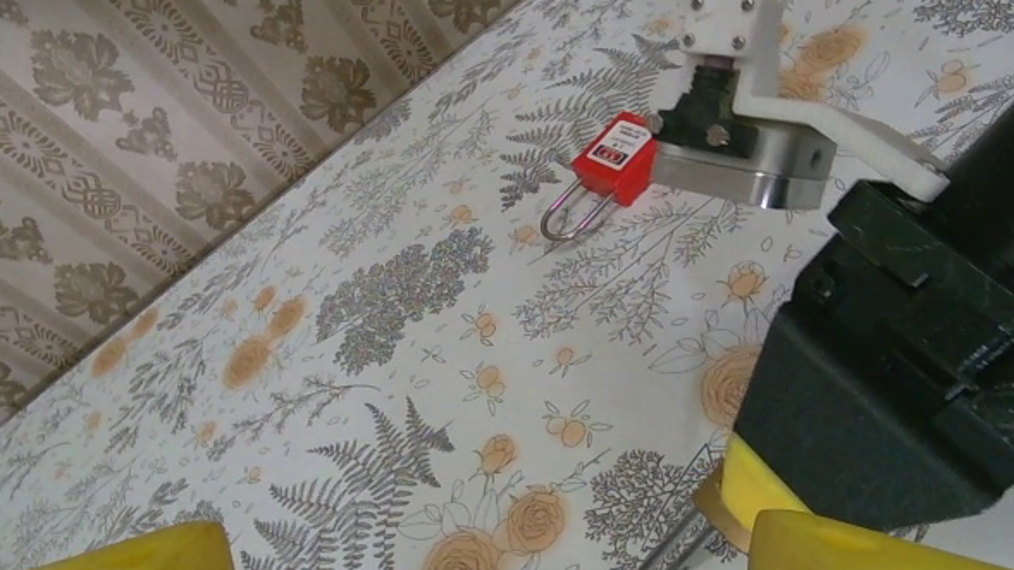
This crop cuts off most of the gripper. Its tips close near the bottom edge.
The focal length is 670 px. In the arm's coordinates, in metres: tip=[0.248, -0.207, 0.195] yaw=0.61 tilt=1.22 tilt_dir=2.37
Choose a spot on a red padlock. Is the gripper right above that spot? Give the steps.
Red padlock: at (613, 166)
Spot straight below the gripper: below the picture
Offset right in the picture: about 0.007 m
Offset up in the picture: about 0.259 m
Picture right, in the arm's axes = (cos(yaw), sin(yaw)) = (cos(0.61), sin(0.61)) = (0.820, 0.573)
Picture up, in the arm's axes = (-sin(yaw), cos(yaw)) = (-0.573, 0.820)
Move = offset right * picture right + offset up * picture up = 0.007 * (0.820, 0.573) + 0.259 * (-0.573, 0.820) = (-0.143, 0.216) m
Target = tip + move = (0.248, -0.207) + (-0.143, 0.216) = (0.105, 0.009) m
Distance to move = sqrt((-0.143)^2 + 0.216^2) = 0.259 m
Lined up (within 0.02 m)? 0.259 >= 0.02, so no
